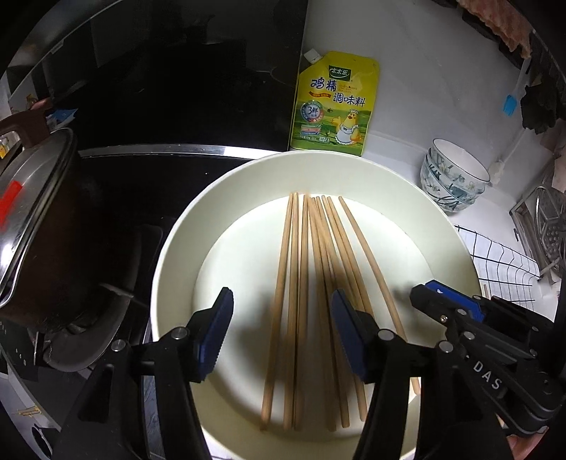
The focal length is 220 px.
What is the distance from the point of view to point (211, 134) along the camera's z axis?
0.960 feet

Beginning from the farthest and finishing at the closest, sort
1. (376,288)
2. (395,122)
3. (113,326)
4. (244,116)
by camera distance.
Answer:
(395,122) → (244,116) → (376,288) → (113,326)

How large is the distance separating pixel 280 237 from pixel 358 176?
0.366 feet

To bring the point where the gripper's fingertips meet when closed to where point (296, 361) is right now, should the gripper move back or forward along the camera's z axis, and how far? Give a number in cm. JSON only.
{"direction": "forward", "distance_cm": 2.8}

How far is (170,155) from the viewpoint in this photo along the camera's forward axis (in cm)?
30.9

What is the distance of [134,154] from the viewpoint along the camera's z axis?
30.9cm

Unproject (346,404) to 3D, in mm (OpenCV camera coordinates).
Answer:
(54, 142, 138)

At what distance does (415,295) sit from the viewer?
13.7 cm

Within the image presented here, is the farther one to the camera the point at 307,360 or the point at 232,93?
the point at 232,93

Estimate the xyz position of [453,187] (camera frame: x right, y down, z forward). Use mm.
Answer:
(249, -73, 238)

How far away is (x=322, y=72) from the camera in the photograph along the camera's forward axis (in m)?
0.246

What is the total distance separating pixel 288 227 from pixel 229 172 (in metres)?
0.082

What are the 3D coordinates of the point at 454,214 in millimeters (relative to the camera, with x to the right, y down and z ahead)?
(318, -41, 309)

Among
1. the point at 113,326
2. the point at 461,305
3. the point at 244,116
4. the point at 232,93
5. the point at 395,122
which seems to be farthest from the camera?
the point at 395,122

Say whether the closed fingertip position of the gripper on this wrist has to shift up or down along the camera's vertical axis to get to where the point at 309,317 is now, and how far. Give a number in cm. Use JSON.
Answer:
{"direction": "down", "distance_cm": 3.5}

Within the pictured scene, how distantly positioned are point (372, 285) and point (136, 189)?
336mm

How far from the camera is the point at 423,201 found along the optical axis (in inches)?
7.93

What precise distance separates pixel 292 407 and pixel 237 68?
35.8 cm

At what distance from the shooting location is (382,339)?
7.1 centimetres

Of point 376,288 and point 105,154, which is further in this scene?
point 105,154

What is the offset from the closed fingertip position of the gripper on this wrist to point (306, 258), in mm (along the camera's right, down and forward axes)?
(22, -14, 75)

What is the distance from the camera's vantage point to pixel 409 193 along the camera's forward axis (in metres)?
0.210

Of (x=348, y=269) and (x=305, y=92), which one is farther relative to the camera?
(x=305, y=92)

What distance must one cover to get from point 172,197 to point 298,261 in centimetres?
18.9

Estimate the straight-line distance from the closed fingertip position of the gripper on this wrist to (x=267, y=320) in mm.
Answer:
59

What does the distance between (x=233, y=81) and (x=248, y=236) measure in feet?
0.657

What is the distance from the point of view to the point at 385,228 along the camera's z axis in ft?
0.783
